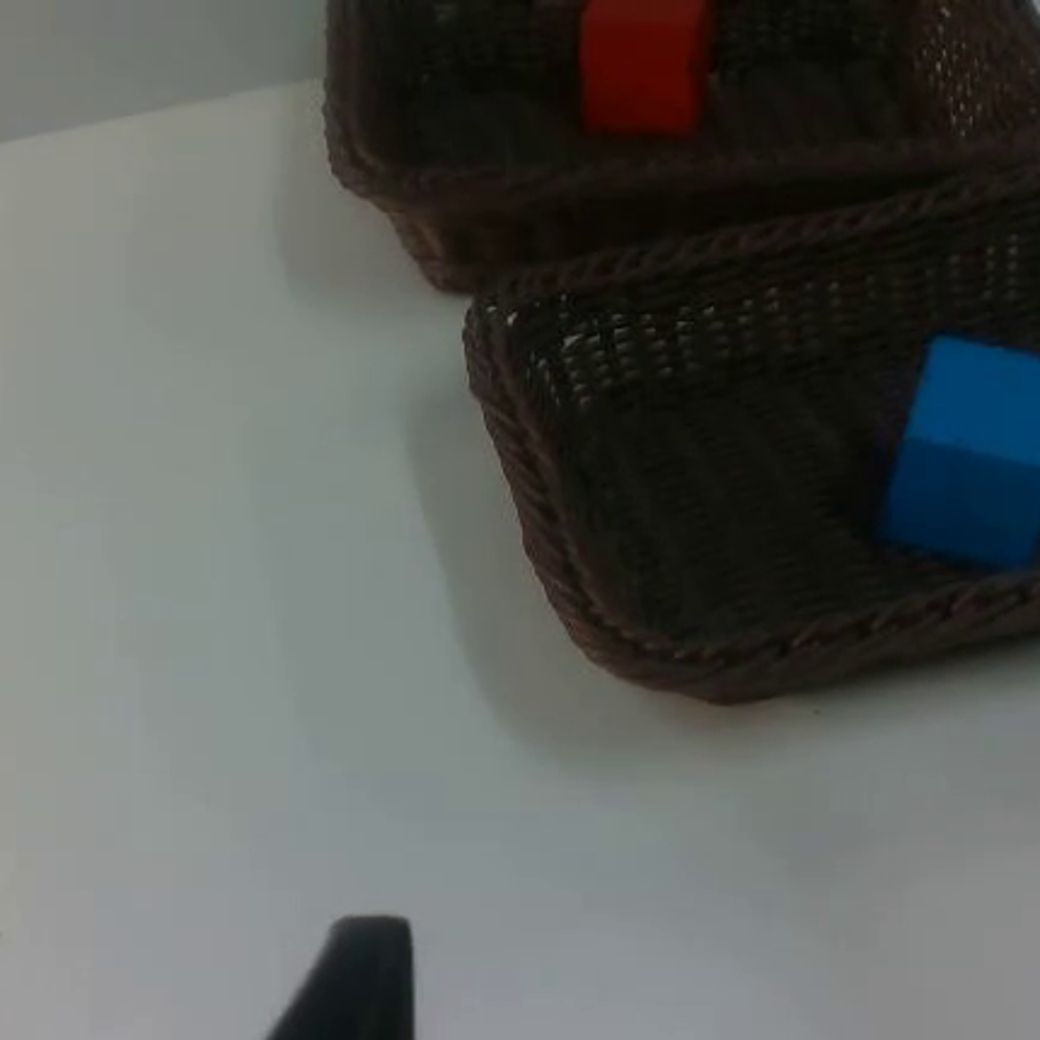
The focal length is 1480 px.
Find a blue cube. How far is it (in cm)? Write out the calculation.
Location: (980, 451)
Edge pixels: (956, 556), (1015, 351)
Size in pixels = √((1015 − 956)² + (556 − 351)²) = 213 px
Real size ≈ 6.9 cm
Depth = focal length × real size / size in pixels = 1480 × 6.9 / 213 = 47.9 cm
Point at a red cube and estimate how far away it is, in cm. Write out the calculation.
Location: (642, 59)
Edge pixels: (579, 67), (707, 67)
Size in pixels = 707 − 579 = 128 px
Real size ≈ 5.5 cm
Depth = focal length × real size / size in pixels = 1480 × 5.5 / 128 = 63.6 cm
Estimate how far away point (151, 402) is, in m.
0.60
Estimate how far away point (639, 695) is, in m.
0.49
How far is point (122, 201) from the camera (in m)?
0.69
